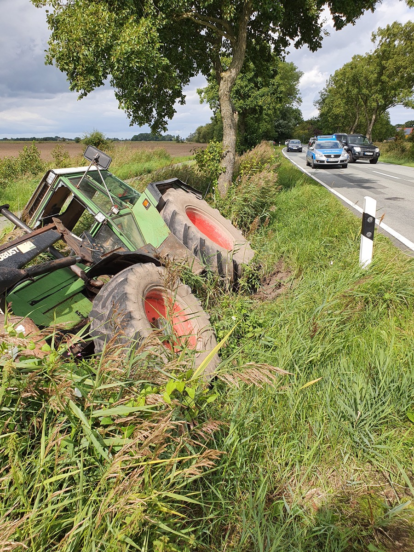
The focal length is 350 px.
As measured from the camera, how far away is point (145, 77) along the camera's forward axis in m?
8.27

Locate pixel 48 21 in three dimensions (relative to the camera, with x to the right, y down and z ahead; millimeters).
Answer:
(-3497, -5625, 7777)

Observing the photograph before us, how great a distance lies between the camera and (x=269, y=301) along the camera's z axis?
444 centimetres

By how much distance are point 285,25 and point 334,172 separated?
919 centimetres

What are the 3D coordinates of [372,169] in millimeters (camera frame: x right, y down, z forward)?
(9541, -6127, 20219)

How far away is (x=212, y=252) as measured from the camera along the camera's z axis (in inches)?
186

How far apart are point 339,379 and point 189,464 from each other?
151 centimetres

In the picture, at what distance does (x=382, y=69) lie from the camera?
3659cm

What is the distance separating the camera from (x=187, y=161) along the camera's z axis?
20.2m

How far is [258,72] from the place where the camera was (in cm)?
1240

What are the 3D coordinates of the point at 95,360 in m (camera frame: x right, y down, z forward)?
(-0.73, 0.55, 2.29)

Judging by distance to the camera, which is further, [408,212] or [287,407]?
[408,212]

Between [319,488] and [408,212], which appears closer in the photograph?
[319,488]

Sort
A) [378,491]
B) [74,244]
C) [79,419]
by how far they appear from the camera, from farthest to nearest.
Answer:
1. [74,244]
2. [378,491]
3. [79,419]

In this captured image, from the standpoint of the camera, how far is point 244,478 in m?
2.16

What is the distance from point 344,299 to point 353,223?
309cm

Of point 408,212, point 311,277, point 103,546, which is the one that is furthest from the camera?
point 408,212

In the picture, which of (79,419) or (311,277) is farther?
(311,277)

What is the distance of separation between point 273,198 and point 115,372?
6938 millimetres

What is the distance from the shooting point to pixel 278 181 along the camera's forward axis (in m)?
11.6

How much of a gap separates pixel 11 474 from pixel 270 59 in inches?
530

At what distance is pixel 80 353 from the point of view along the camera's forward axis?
10.5 feet

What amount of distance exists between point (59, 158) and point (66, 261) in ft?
47.3
